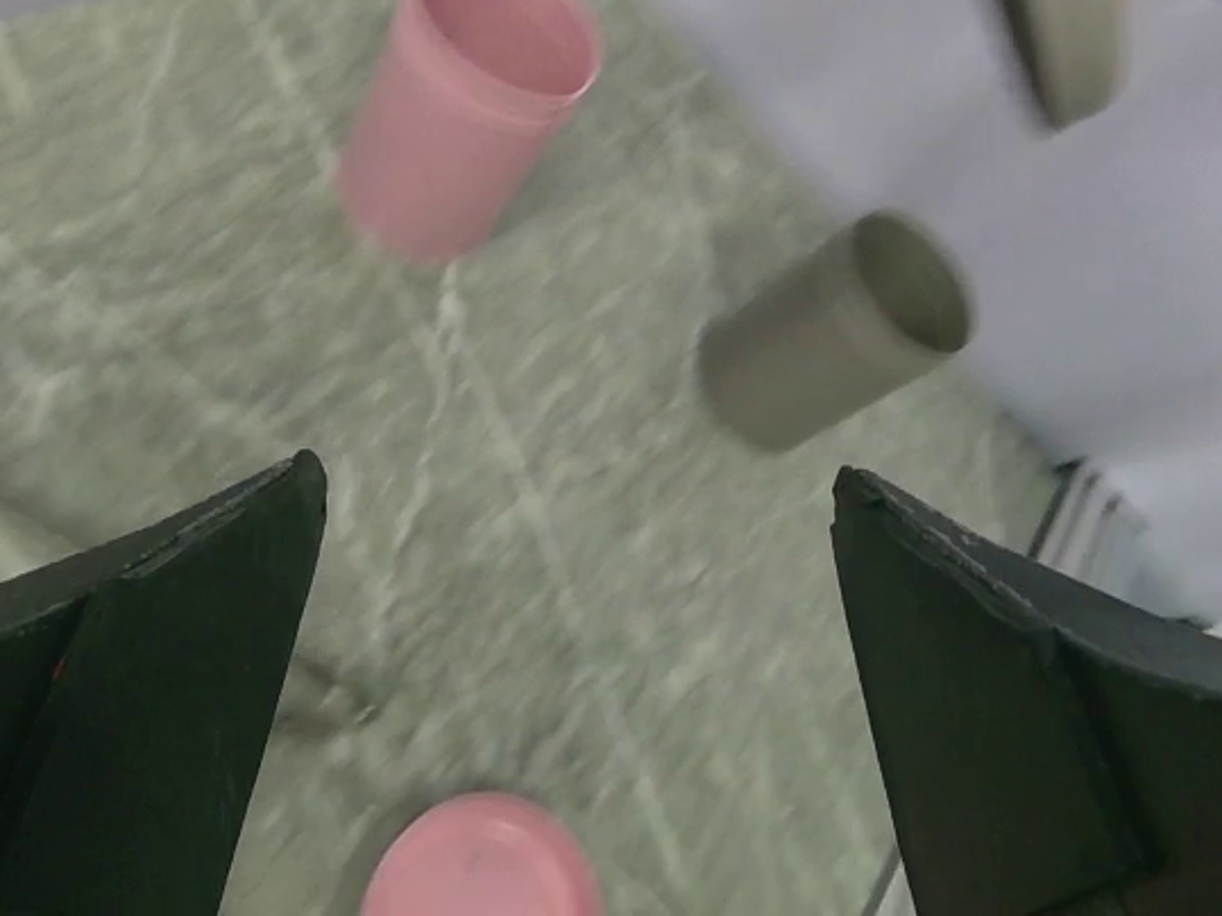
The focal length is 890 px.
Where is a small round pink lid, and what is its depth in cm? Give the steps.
Pixel: (490, 853)
Edges: (386, 854), (581, 854)
Size in the image = 581 - 386 = 195 px
Real size ≈ 9.3 cm
Distance = focal length · real size / size in the image = 890 · 9.3 / 195 = 42.4 cm
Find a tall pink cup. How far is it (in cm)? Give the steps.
Pixel: (416, 184)
Edges: (380, 61), (544, 144)
Size in the image = √((544 - 380)² + (144 - 61)²) = 184 px
Real size ≈ 9.5 cm
Distance = focal length · real size / size in the image = 890 · 9.5 / 184 = 46.0 cm
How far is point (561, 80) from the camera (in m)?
0.497
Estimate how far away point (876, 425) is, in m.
0.700
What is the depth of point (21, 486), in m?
0.398
